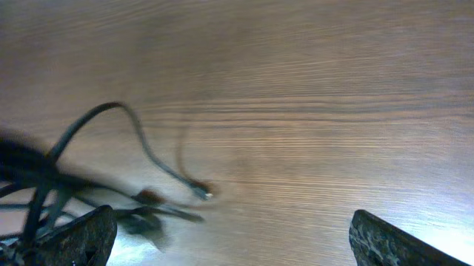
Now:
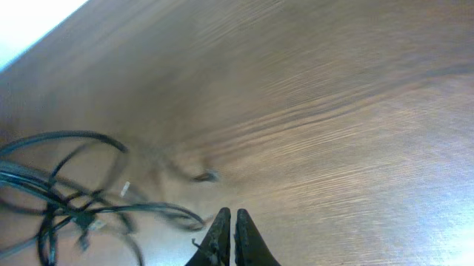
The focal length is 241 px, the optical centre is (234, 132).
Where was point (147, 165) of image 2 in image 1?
[130, 116]
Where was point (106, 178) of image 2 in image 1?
[80, 116]
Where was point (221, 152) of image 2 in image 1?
[218, 124]
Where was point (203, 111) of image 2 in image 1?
[209, 71]
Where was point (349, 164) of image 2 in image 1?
[359, 177]
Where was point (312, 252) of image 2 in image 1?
[289, 254]
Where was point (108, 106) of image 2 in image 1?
[96, 33]
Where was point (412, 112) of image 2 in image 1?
[448, 141]
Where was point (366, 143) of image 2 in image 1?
[384, 160]
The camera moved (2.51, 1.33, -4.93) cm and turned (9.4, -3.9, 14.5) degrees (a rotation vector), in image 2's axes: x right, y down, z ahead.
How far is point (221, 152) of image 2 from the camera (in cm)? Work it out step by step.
In image 1: (218, 124)
Lens distortion: small
Without the rotation = (218, 124) rotated by (-9.4, 3.9, -14.5) degrees = (238, 166)
Shift in x = 238 − 221 = 17 px
Pixels from centre = 238 − 234 = 4 px
Depth = (focal length × move right − pixels from centre × move ahead) ÷ shift = (241 × 2.51 − 4 × (-4.93)) ÷ 17 = (604.91 − (-19.72)) ÷ 17 = 624.63 ÷ 17 = 36.7 cm
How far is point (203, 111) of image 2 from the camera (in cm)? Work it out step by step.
In image 1: (209, 71)
Lens distortion: small
Without the rotation = (209, 71) rotated by (-9.4, 3.9, -14.5) degrees = (217, 117)
Shift in x = 217 − 203 = 14 px
Pixels from centre = 217 − 234 = -17 px
Depth = (focal length × move right − pixels from centre × move ahead) ÷ shift = (241 × 2.51 − (-17) × (-4.93)) ÷ 14 = (604.91 − 83.81) ÷ 14 = 521.1 ÷ 14 = 37.2 cm
